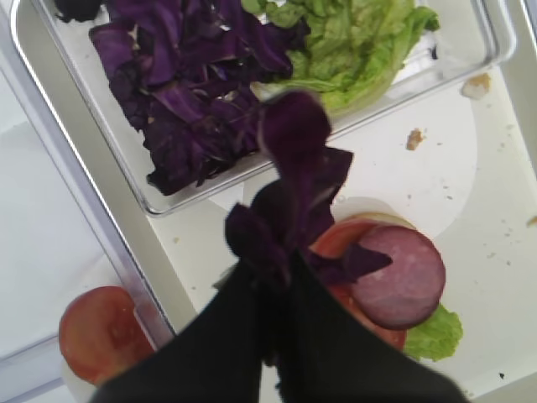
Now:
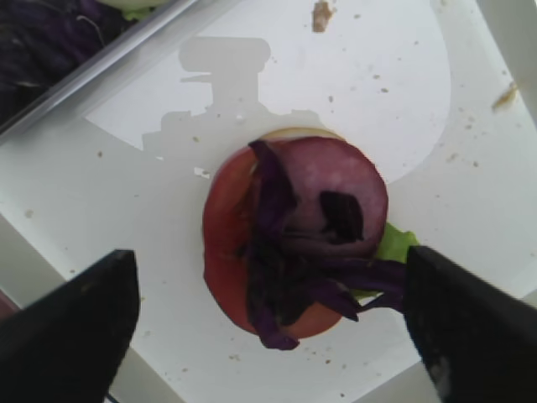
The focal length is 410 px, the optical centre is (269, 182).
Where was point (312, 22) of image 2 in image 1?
[407, 142]
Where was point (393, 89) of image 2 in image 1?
[456, 198]
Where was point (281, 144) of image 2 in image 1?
[377, 227]
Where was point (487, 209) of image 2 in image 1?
[512, 298]
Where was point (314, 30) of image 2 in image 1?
[407, 148]
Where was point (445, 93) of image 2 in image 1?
[493, 207]
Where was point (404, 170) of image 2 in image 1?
[453, 257]
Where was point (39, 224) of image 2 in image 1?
[183, 247]
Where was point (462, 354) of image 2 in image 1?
on the gripper
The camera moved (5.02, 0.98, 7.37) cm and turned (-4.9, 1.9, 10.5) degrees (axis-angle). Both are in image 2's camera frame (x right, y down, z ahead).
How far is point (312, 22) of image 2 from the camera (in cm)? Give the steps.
In image 1: (407, 142)
Lens distortion: small
Corrected for the turn = (407, 142) rotated by (4.9, -1.9, -10.5) degrees = (381, 84)
Parallax in x = 381 − 312 = 69 px
Pixels from centre = 381 − 269 = 112 px
Depth = (focal length × move right − pixels from centre × move ahead) ÷ parallax = (410 × 5.02 − 112 × 7.37) ÷ 69 = (2058.2 − 825.44) ÷ 69 = 1232.76 ÷ 69 = 17.9 cm
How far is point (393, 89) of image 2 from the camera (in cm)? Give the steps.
In image 1: (456, 198)
Lens distortion: small
Corrected for the turn = (456, 198) rotated by (4.9, -1.9, -10.5) degrees = (437, 130)
Parallax in x = 437 − 393 = 44 px
Pixels from centre = 437 − 269 = 168 px
Depth = (focal length × move right − pixels from centre × move ahead) ÷ parallax = (410 × 5.02 − 168 × 7.37) ÷ 44 = (2058.2 − 1238.16) ÷ 44 = 820.04 ÷ 44 = 18.6 cm
